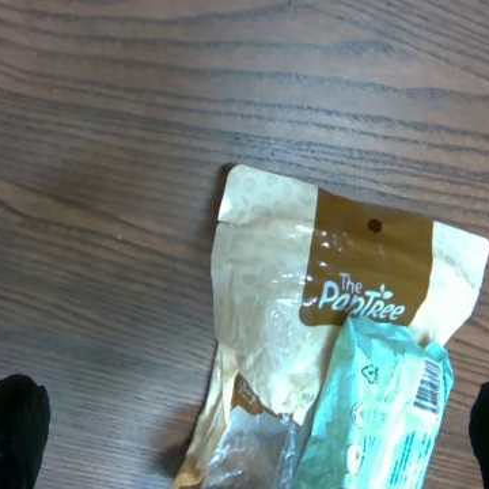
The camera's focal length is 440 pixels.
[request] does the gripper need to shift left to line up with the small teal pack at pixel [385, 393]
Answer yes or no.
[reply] no
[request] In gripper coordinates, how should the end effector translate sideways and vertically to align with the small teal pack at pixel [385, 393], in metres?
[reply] right by 0.059; down by 0.076
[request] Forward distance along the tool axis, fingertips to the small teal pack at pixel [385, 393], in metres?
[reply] 0.080
